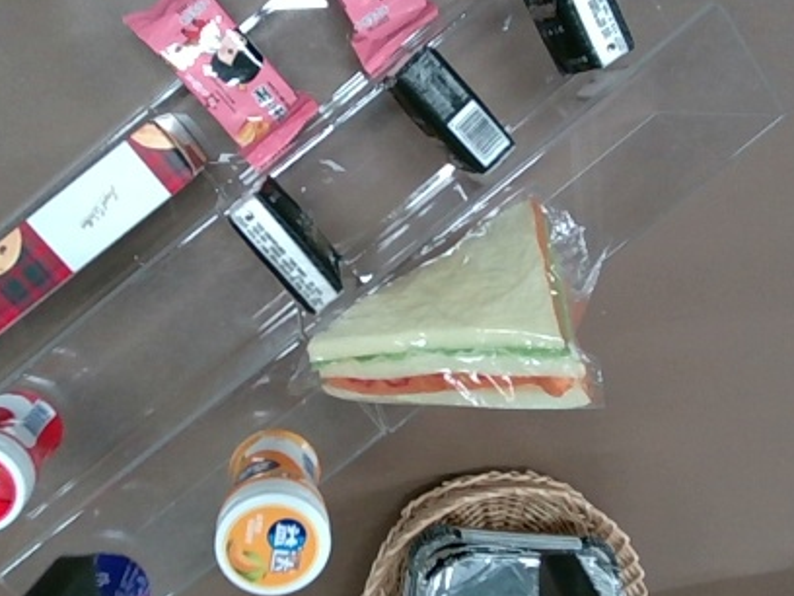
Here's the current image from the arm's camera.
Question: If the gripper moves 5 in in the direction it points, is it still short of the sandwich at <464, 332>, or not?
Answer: yep

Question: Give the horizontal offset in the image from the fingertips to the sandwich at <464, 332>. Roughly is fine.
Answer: 0.05 m to the right

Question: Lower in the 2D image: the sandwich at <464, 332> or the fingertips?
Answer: the fingertips

